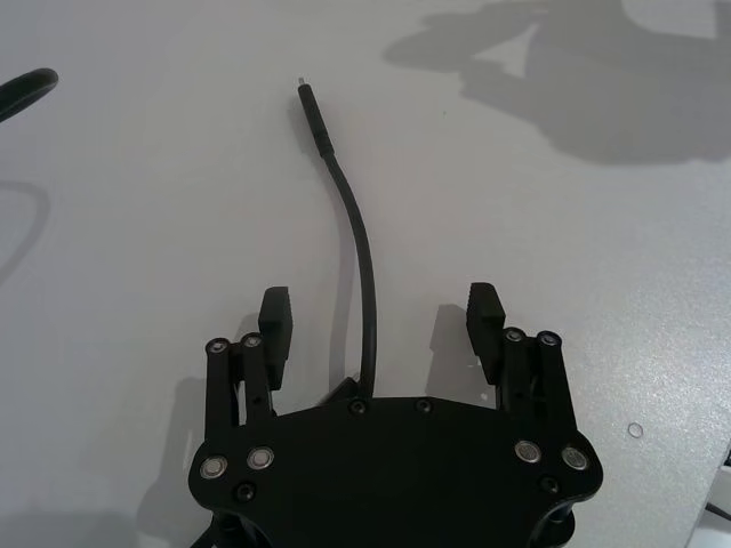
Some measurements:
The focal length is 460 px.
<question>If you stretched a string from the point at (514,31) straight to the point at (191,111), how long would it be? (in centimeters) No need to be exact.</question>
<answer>17 cm</answer>
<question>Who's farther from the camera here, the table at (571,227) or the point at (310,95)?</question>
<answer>The point at (310,95)</answer>
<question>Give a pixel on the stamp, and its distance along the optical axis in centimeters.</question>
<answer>No stamp in view</answer>
